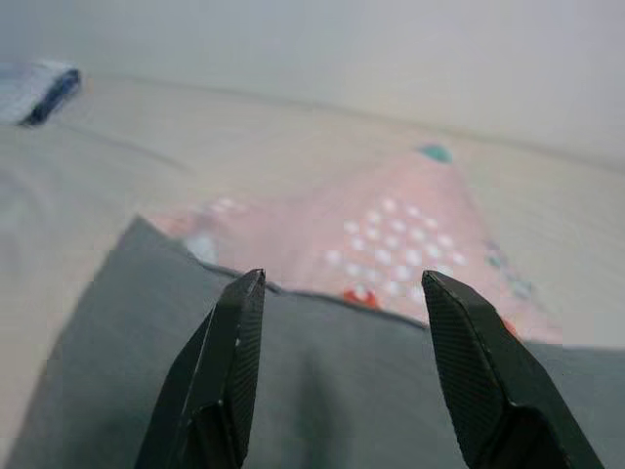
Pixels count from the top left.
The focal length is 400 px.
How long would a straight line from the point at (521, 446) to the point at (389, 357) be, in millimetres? 126 millimetres or so.
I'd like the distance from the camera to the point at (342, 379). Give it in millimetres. I'd say 188 millimetres.
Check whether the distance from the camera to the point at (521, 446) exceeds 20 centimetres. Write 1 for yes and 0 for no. 0
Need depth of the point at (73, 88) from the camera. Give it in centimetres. The depth is 81.8 centimetres.
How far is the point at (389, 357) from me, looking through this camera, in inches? That's 7.6 inches.
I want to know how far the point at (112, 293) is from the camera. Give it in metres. Approximately 0.272 metres.
